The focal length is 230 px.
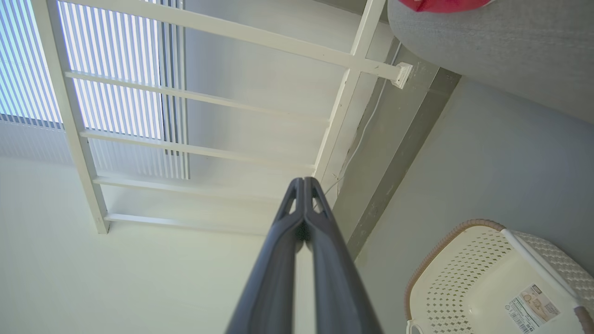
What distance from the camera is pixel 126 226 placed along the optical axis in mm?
995

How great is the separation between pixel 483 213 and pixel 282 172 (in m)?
0.842

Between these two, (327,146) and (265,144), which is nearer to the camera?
(327,146)

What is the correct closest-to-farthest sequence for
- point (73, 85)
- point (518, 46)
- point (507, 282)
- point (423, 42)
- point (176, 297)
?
1. point (518, 46)
2. point (423, 42)
3. point (507, 282)
4. point (73, 85)
5. point (176, 297)

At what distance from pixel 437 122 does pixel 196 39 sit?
875 millimetres

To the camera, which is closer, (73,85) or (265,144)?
(73,85)

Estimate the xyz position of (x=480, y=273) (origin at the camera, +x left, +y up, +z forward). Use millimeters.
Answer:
(-365, -215, 438)

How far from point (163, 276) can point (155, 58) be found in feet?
2.841

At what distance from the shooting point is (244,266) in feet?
3.419

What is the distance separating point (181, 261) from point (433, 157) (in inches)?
41.84

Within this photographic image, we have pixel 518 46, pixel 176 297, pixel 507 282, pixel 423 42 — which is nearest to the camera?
pixel 518 46

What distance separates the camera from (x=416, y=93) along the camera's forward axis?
645 millimetres

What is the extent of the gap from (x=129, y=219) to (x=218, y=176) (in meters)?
0.418

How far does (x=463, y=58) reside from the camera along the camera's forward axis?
24.5cm

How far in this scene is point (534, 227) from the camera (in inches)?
15.14

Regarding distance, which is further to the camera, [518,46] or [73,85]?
[73,85]

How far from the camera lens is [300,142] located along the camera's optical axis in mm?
1104

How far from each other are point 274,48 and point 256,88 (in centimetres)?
32.6

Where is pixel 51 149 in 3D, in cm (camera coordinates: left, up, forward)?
(115.8, 8.0, 101.6)

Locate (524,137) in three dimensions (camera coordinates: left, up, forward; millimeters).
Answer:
(-440, 55, 422)

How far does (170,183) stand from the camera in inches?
42.91

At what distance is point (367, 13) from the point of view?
0.615 m

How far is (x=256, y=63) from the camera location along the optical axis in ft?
2.952
